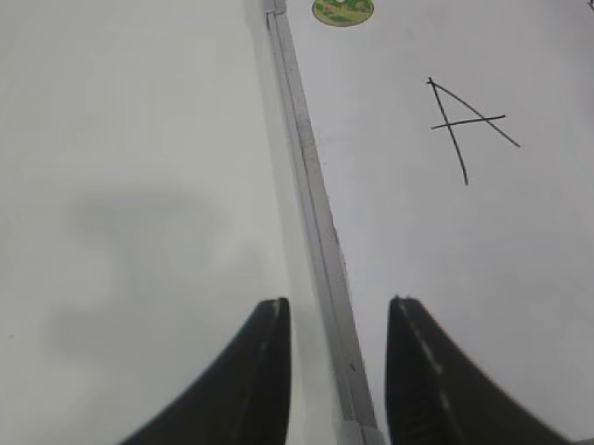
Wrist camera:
Operator: Starting from the current fingertip position, how should the arm move in the gripper frame to reach the small round green sticker near [342, 7]?
A: right by 1 cm, up by 4 cm, forward by 44 cm B: right by 1 cm, down by 4 cm, forward by 44 cm
Robot: A
